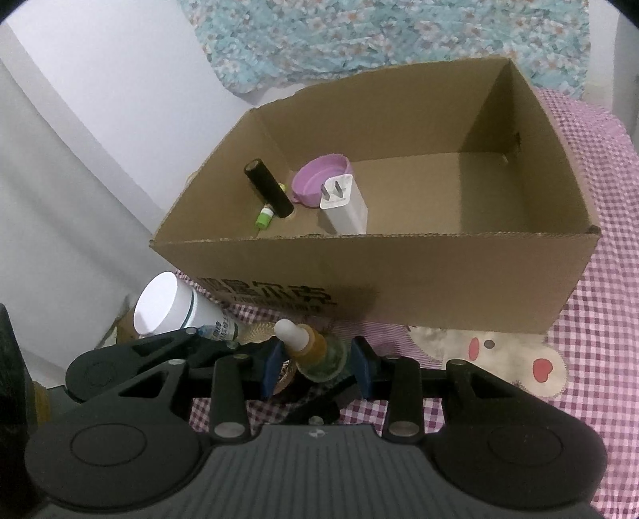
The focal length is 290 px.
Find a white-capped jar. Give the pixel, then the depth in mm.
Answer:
(168, 310), 177 mm

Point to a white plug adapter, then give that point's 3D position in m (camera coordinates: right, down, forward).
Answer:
(344, 204), at (0.023, -0.056, 0.243)

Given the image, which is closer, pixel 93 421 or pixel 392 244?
pixel 93 421

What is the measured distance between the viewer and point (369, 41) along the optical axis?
67.0 cm

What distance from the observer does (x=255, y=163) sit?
29.2 cm

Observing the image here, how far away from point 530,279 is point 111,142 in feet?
3.058

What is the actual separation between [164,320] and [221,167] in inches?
7.43

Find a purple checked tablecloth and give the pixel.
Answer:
[599,319]

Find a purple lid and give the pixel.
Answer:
[320,182]

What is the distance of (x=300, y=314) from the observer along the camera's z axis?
25.9cm

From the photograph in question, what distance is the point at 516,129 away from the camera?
218 mm

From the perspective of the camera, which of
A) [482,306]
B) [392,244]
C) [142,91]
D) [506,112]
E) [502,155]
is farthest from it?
[142,91]

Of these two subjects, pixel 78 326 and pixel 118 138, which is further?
pixel 78 326

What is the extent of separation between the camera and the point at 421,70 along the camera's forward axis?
22.4 centimetres

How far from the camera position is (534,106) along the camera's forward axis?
14.1 cm

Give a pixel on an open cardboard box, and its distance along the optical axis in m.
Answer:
(399, 276), 0.152 m

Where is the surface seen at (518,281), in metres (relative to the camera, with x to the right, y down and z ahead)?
(0.098, 0.005, 0.121)

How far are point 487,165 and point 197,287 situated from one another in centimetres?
36.2

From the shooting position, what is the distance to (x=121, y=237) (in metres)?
1.010

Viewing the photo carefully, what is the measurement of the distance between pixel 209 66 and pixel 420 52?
73.5 cm

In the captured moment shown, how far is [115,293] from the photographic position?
1019mm

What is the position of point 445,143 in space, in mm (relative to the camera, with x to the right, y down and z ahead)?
(142, -141, 285)

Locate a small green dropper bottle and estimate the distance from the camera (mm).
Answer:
(320, 353), 149 mm
